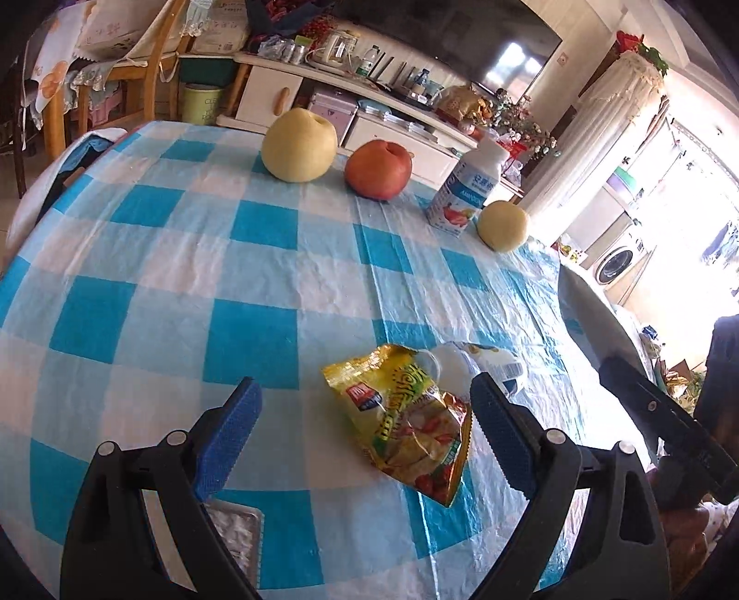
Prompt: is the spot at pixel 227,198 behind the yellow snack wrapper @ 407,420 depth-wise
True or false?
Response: true

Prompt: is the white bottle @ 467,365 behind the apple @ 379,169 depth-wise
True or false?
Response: false

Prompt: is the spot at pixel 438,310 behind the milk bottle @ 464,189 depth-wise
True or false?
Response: false

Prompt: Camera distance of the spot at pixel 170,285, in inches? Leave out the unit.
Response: 5.9

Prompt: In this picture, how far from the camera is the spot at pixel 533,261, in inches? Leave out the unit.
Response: 18.0

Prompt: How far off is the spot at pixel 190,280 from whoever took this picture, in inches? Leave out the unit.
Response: 6.3

